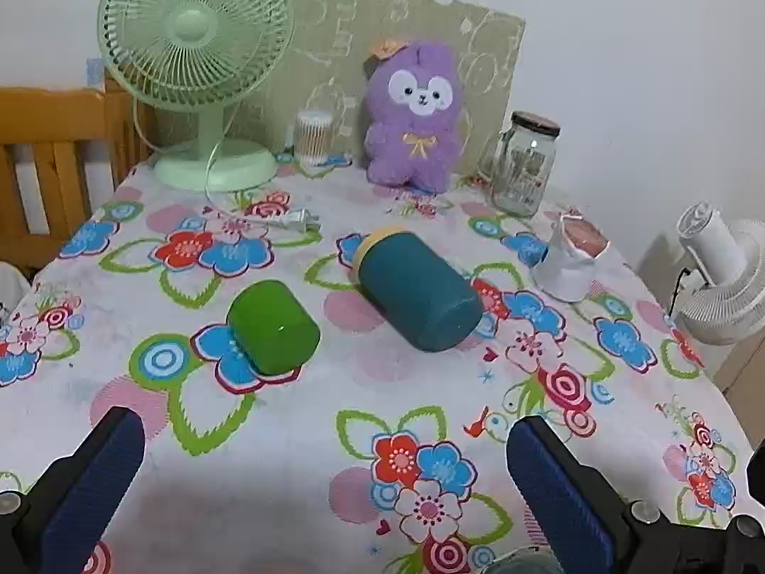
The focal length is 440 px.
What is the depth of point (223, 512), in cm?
21.6
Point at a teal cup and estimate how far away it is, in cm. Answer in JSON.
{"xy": [418, 288], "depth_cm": 32.9}
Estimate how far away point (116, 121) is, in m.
0.591
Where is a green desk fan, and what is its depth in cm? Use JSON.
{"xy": [197, 54], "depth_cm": 39.4}
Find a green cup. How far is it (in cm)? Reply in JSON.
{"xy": [273, 328], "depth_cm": 28.0}
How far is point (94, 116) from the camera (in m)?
0.592
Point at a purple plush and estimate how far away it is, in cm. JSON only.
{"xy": [413, 111], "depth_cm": 54.8}
